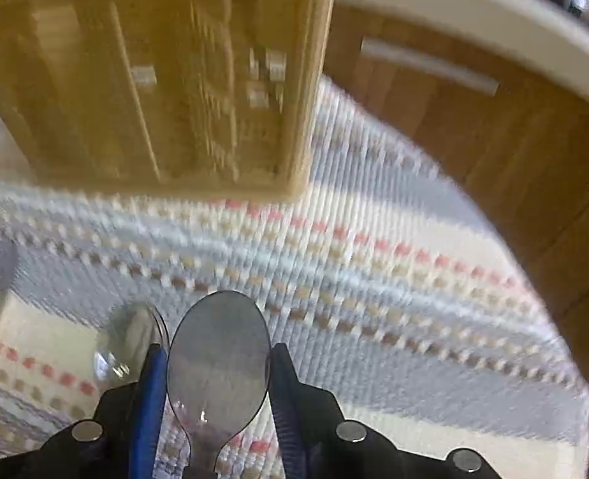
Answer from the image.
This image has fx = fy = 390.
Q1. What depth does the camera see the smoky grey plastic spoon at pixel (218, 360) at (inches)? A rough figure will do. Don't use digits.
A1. five inches

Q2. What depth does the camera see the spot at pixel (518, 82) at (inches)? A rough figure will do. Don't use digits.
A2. thirteen inches

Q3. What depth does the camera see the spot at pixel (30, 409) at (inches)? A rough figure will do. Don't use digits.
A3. six inches

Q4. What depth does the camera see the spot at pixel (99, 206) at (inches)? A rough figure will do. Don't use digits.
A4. nine inches

